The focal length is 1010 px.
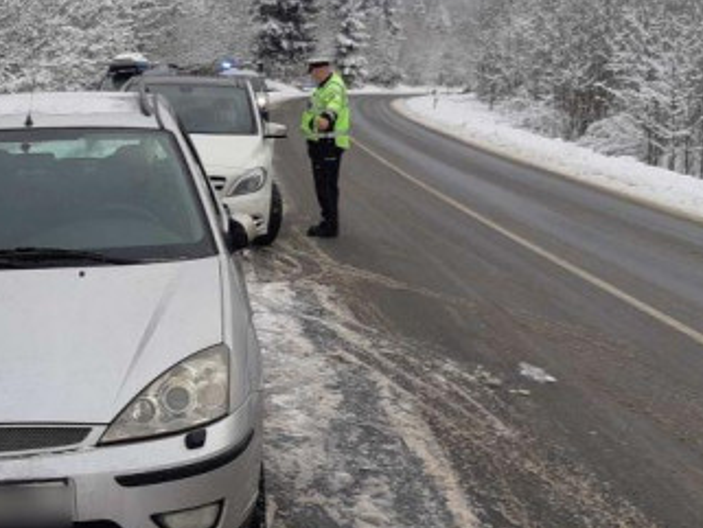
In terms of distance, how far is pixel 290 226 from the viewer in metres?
11.6

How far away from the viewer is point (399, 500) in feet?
14.2

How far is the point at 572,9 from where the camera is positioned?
1917 inches

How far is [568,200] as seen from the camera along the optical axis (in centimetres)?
1558

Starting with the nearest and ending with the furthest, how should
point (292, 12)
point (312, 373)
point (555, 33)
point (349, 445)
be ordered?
point (349, 445)
point (312, 373)
point (555, 33)
point (292, 12)

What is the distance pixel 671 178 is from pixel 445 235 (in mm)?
8988

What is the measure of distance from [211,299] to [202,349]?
1.12ft

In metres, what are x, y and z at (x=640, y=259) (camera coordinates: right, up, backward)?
(2.80, 0.04, -10.65)

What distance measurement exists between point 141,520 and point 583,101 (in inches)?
1829

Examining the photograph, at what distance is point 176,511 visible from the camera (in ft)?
10.00

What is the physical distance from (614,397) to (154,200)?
3.00m

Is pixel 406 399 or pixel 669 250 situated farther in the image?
pixel 669 250

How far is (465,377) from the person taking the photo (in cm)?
616

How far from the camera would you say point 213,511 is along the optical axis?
10.4ft

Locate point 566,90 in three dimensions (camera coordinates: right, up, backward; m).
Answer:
(9.84, 8.12, -50.13)

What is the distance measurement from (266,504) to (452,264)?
6.06m

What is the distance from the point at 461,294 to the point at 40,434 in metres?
5.82

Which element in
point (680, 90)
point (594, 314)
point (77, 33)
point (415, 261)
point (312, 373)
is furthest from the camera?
point (680, 90)

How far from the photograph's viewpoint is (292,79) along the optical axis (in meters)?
65.6

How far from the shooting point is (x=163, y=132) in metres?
4.80

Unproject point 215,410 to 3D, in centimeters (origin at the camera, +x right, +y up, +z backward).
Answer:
(-44, -47, -321)

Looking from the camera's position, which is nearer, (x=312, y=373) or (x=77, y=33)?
(x=312, y=373)

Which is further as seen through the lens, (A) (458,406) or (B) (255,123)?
(B) (255,123)
